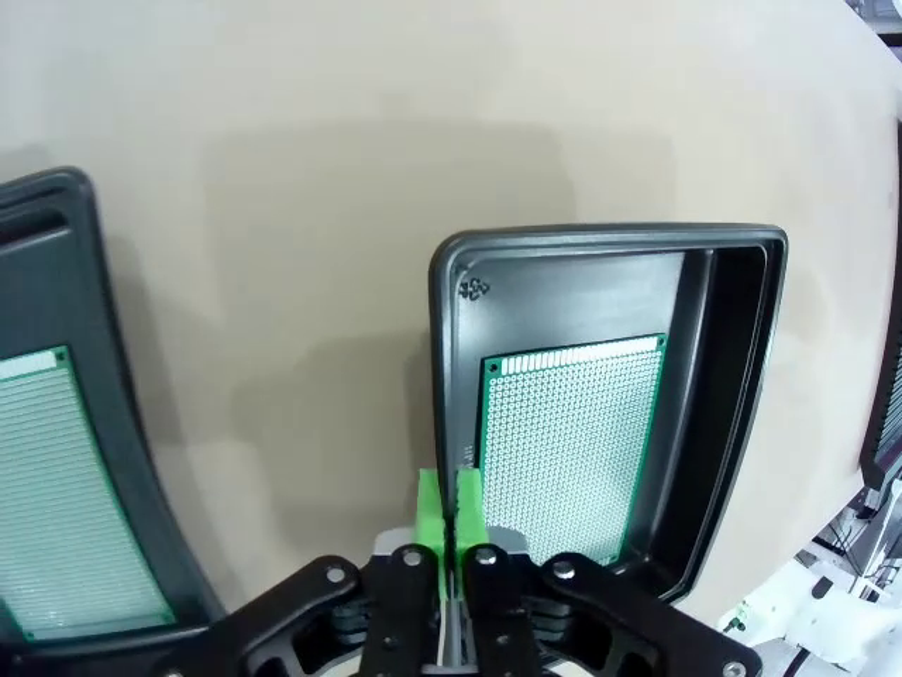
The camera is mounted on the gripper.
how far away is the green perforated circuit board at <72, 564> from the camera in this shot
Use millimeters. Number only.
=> 144
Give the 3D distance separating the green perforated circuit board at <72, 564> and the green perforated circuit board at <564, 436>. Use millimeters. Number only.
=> 195
